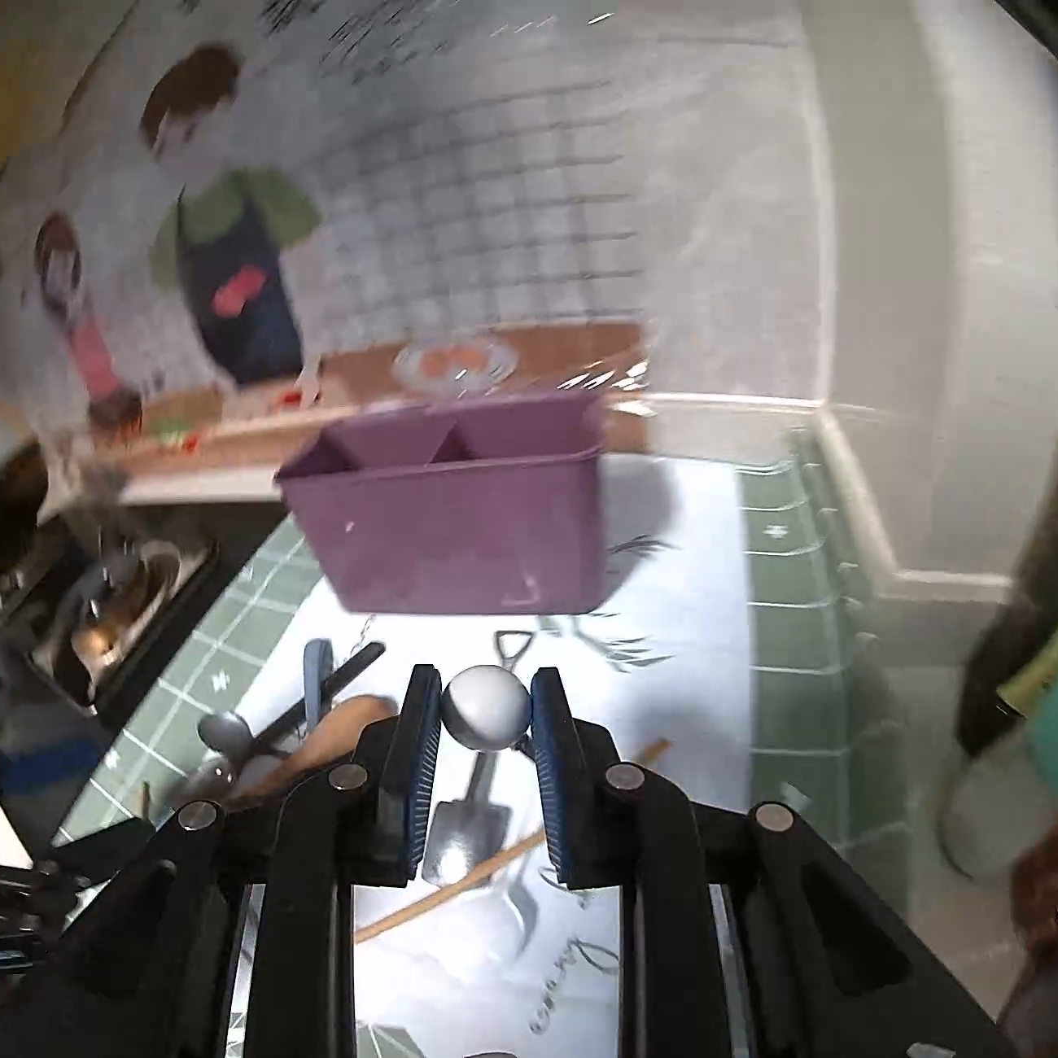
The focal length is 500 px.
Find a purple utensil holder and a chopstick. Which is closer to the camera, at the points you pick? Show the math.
Purple utensil holder: pixel (463, 504), depth ≈ 25.5 cm
Chopstick: pixel (657, 747), depth ≈ 21.7 cm
Compare the depths: 21.7 < 25.5
Answer: chopstick
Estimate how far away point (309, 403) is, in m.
0.500
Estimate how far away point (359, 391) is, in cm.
47.0
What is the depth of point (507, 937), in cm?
16.2
